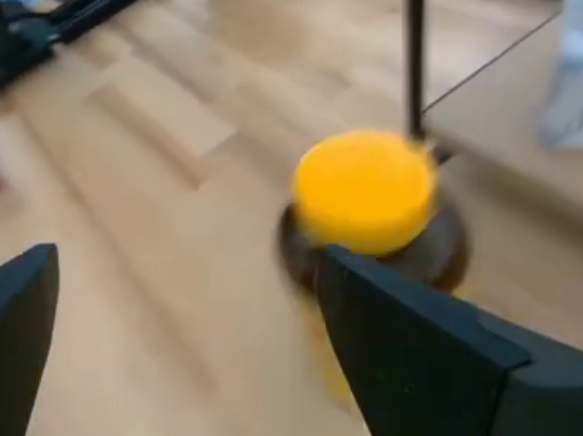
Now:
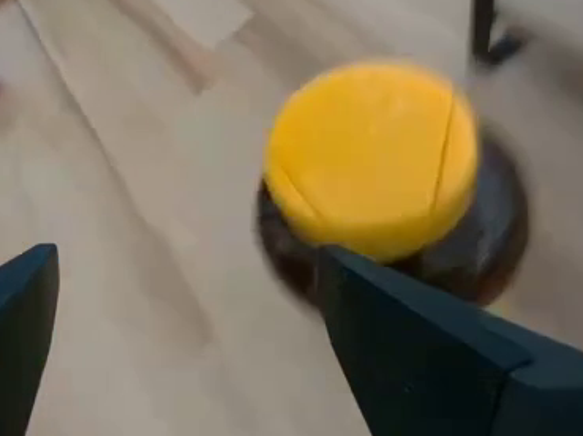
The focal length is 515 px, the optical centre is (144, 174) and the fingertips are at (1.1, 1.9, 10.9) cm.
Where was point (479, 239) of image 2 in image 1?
[433, 260]
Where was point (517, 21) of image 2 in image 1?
[441, 139]
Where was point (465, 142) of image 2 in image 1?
[426, 179]
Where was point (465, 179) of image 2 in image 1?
[425, 199]
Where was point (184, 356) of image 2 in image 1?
[188, 404]
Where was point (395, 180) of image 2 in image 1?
[386, 195]
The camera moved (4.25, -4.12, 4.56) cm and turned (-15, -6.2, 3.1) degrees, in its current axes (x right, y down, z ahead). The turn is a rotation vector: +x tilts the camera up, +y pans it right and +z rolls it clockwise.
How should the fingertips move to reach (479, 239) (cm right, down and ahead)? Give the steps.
Match in image 1: (433, 260)
Lens distortion: small
Without the rotation = (433, 260) rotated by (15, 6.2, -3.1) degrees = (510, 107)
Shift in y = 107 − 239 = -132 px
Pixels from centre = 107 − 174 = -67 px
Depth = (focal length × move down − pixels from centre × move ahead) ÷ shift = (515 × (-4.12) − (-67) × 4.56) ÷ (-132) = (-2121.8 − (-305.52)) ÷ (-132) = -1816.28 ÷ (-132) = 13.8 cm
Right of the camera = (x − centre x) × depth ÷ focal length = (479 − 144) × 13.8 ÷ 515 = 9.0 cm
Down from the camera = (y − centre y) × depth ÷ focal length = (239 − 174) × 13.8 ÷ 515 = 1.7 cm
From the fingertips = (right, down, depth) − fingertips = (9.0, 1.7, 13.8) − (1.1, 1.9, 10.9) = (7.9, -0.2, 2.9) cm
Is that point where the fingertips would close? no
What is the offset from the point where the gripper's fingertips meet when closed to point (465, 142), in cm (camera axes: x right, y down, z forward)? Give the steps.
Match in image 1: (426, 179)
Lens distortion: small
Without the rotation = (426, 179) rotated by (15, 6.2, -3.1) degrees = (512, 18)
Shift in y = 18 − 142 = -124 px
Pixels from centre = 18 − 174 = -156 px
Depth = (focal length × move down − pixels from centre × move ahead) ÷ shift = (515 × (-4.12) − (-156) × 4.56) ÷ (-124) = (-2121.8 − (-711.36)) ÷ (-124) = -1410.44 ÷ (-124) = 11.4 cm
Right of the camera = (x − centre x) × depth ÷ focal length = (465 − 144) × 11.4 ÷ 515 = 7.1 cm
Down from the camera = (y − centre y) × depth ÷ focal length = (142 − 174) × 11.4 ÷ 515 = -0.7 cm
From the fingertips = (right, down, depth) − fingertips = (7.1, -0.7, 11.4) − (1.1, 1.9, 10.9) = (6.0, -2.6, 0.5) cm
Is that point where the fingertips would close? no
